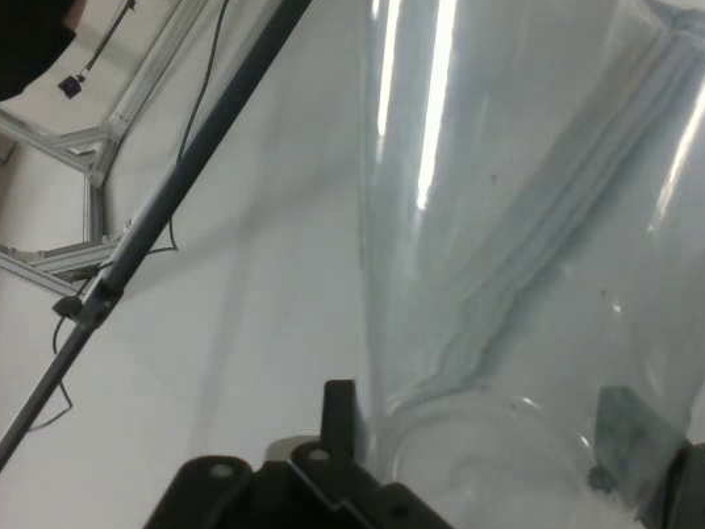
Query: What distance separates the surface at (x=276, y=404) from the camera?
Result: 1.4 m from the camera.
Query: Ranking the surface at (x=59, y=436) and the surface at (x=119, y=123) by distance from the camera, which comes out farther?
Result: The surface at (x=119, y=123) is farther.
Query: I wonder if the surface at (x=132, y=134) is further away from the camera than the surface at (x=259, y=105). True or false?
Result: true
Query: Taking the surface at (x=149, y=334) as the reference, how far behind it is the surface at (x=137, y=187) in depth?
Result: About 1.1 m.
Query: Q: distance between the surface at (x=276, y=404) and the surface at (x=149, y=334)?
Result: Roughly 0.7 m.
Query: Find the real distance, not the image one, between the surface at (x=119, y=123) and the surface at (x=132, y=134).
Result: Around 0.3 m.
